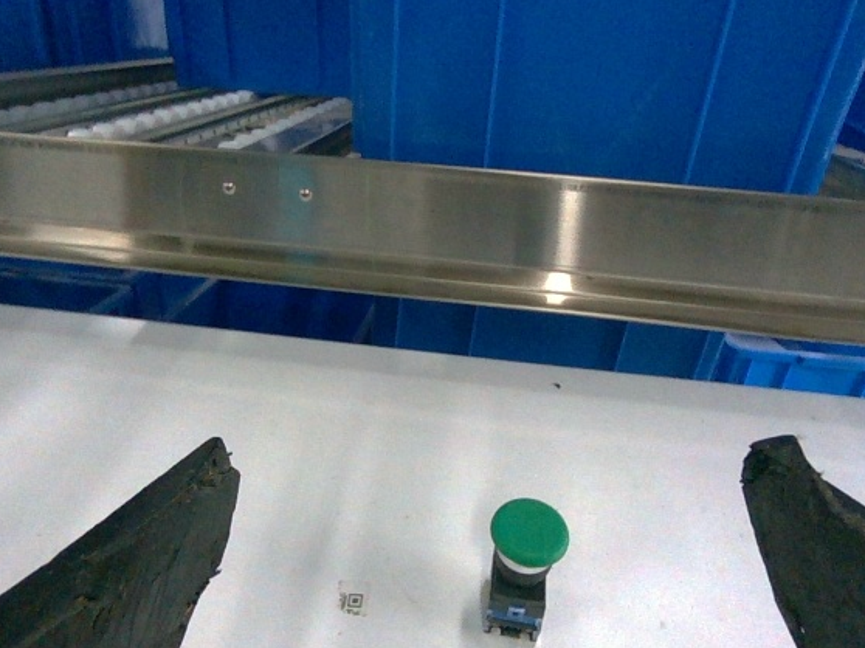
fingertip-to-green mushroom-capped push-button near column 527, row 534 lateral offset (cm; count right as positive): 3.6
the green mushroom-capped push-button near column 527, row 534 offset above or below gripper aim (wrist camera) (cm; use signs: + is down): 16.6
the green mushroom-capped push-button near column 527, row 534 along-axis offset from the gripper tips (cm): 12.8
